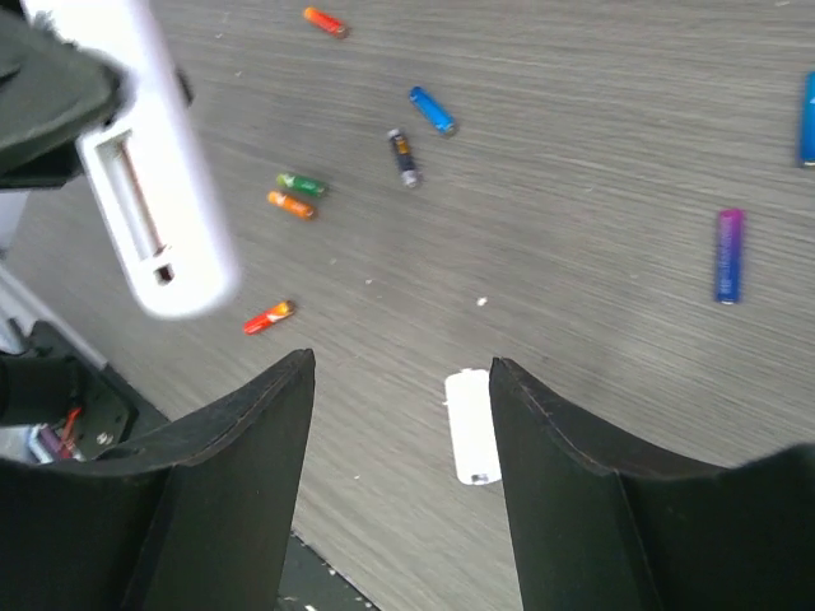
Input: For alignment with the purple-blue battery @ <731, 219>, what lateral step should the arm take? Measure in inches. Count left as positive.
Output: -5.8
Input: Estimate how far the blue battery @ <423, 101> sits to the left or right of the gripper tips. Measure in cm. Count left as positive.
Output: -1.1
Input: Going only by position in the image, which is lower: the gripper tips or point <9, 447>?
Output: point <9, 447>
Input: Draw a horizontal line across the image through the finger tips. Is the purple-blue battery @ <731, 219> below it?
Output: no
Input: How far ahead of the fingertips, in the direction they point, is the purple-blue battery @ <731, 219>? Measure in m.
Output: 0.091
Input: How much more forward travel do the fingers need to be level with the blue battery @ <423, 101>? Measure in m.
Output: 0.217
